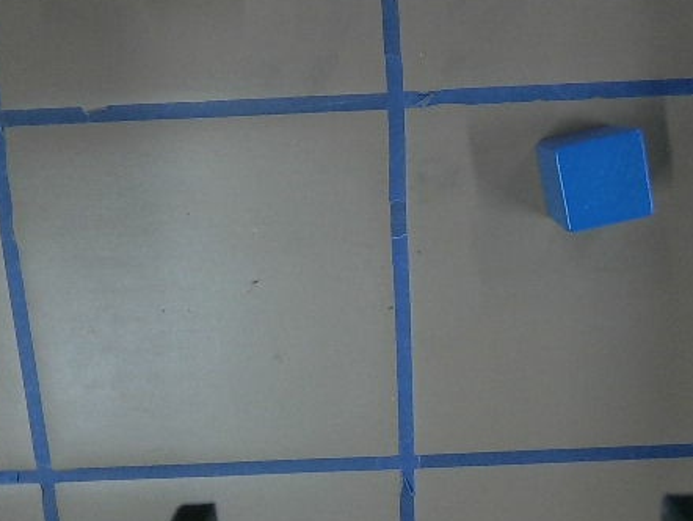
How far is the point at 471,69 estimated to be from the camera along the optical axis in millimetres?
436

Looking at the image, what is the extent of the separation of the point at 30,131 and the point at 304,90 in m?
0.171

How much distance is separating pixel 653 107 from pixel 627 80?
2.3cm

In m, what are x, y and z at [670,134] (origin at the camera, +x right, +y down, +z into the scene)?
(0.199, -0.078, 0.439)

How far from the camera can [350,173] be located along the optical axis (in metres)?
0.453

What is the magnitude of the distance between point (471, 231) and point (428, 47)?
0.379 ft

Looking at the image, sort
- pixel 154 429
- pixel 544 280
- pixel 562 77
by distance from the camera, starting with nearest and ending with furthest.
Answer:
1. pixel 562 77
2. pixel 544 280
3. pixel 154 429

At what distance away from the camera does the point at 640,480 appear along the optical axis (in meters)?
0.490

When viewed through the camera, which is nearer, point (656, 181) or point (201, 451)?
point (656, 181)

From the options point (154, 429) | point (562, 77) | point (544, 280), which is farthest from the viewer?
point (154, 429)

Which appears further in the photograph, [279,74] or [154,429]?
[154,429]

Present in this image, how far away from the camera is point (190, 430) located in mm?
496

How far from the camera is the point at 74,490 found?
510mm

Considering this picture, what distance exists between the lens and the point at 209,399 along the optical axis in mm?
491

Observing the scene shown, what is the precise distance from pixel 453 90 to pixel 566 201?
0.325 feet

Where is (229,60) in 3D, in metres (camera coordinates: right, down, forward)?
(-0.070, -0.120, 0.441)

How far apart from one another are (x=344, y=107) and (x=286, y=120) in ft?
0.119

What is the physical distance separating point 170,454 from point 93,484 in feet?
0.191

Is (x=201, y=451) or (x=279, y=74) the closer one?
(x=279, y=74)

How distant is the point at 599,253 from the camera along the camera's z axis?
45.7cm

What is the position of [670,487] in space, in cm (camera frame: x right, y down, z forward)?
(22.1, 15.5, 49.0)

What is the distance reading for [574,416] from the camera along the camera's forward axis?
48.2cm

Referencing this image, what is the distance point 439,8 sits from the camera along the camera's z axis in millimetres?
429
